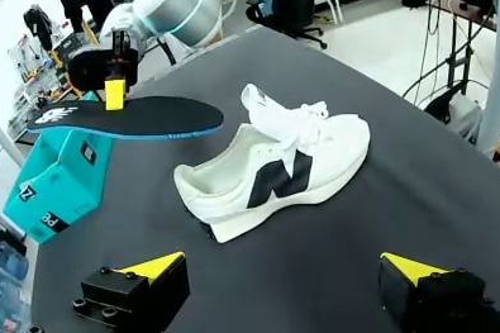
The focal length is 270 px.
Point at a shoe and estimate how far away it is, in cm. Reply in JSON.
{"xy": [299, 156], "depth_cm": 35.2}
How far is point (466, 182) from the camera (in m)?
0.321
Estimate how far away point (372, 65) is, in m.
2.074
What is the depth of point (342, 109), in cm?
51.0
